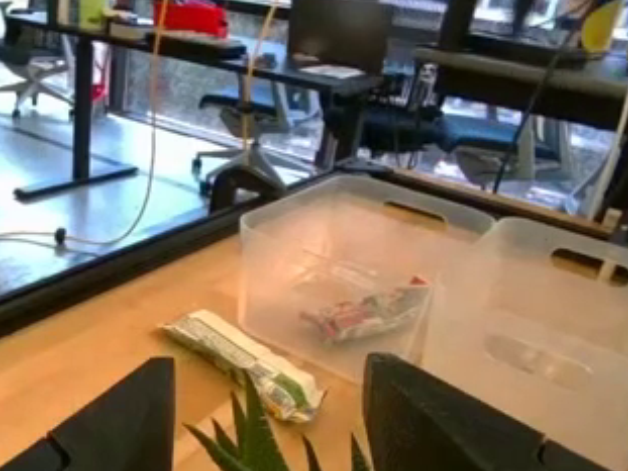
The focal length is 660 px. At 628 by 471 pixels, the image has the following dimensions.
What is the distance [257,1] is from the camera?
3379mm

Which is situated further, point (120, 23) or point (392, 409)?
point (120, 23)

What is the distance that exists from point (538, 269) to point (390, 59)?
6.436 feet

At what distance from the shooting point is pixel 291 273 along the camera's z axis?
44.4 cm

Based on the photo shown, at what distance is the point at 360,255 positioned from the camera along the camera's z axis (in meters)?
0.637

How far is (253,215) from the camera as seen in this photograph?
1.626ft

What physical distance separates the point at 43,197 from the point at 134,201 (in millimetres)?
390

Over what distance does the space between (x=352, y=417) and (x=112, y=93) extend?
3.519 meters

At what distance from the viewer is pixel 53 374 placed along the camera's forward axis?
38.0 cm

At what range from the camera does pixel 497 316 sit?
38.7 centimetres

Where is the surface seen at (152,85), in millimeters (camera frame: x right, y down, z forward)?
(-852, -786, 3382)

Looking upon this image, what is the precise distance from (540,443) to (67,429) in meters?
0.053

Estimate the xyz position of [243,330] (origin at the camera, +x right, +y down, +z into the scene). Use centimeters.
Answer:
(-5.2, 6.9, 47.3)

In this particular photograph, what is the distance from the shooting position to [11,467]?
0.063 meters

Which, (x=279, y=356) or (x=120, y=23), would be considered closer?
(x=279, y=356)

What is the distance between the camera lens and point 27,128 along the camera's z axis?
3458 mm

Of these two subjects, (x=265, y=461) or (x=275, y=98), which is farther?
(x=275, y=98)

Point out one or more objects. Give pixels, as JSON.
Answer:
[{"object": "clear bin", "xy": [354, 284]}]
